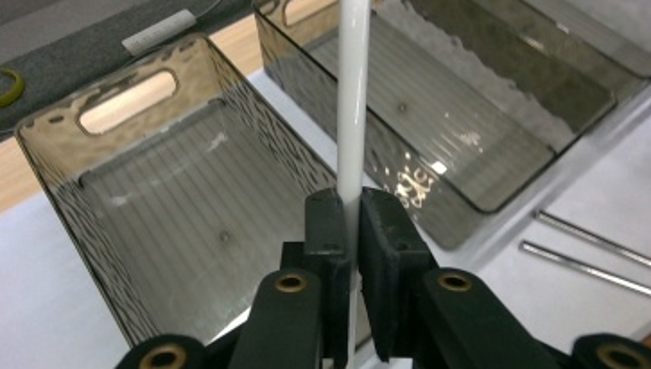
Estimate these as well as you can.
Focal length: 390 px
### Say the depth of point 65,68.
1.29m

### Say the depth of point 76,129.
0.30m

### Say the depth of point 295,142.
0.28m

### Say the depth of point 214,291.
0.29m

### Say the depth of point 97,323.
0.28m

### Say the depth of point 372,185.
0.34m

